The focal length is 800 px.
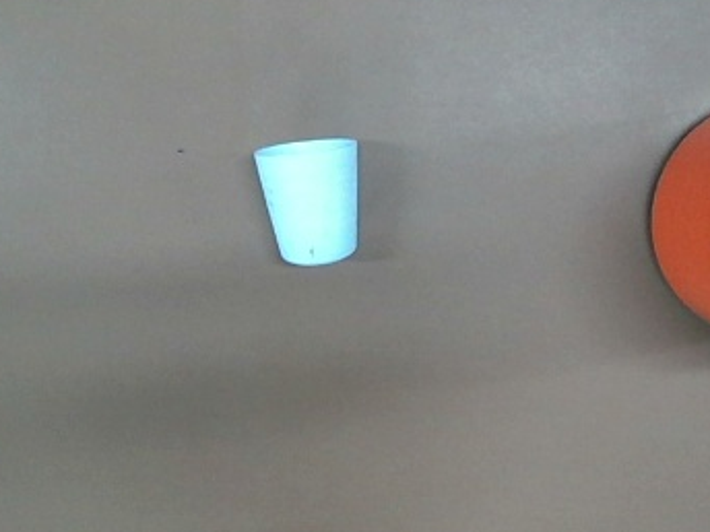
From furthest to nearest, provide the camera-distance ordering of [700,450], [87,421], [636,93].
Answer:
[87,421], [700,450], [636,93]

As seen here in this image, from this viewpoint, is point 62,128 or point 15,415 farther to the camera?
point 15,415

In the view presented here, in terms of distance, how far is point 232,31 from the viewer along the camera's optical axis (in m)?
0.619

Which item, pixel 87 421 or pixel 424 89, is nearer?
pixel 424 89

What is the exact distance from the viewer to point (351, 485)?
669mm

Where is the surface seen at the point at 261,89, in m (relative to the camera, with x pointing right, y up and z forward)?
(-0.071, 0.136, 0.624)

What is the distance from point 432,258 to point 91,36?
0.312m

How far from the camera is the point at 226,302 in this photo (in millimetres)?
654

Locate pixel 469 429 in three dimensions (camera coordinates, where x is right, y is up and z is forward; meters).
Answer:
(0.095, -0.135, 0.651)

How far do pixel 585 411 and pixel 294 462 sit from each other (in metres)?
0.244

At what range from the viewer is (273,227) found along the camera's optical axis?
2.012ft

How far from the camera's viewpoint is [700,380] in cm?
62.4

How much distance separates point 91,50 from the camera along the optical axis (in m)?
0.633

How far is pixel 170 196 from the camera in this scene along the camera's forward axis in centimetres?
64.5

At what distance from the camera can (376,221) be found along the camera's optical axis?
63.2 centimetres

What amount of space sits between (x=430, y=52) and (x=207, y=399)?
1.084ft

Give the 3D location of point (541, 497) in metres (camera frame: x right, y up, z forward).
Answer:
(0.156, -0.194, 0.654)

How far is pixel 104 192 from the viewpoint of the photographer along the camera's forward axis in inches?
25.58

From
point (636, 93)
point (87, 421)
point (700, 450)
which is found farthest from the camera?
point (87, 421)

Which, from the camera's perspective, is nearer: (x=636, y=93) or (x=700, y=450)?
(x=636, y=93)

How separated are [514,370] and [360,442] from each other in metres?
0.141

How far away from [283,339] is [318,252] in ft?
0.315

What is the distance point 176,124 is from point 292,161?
0.124 metres
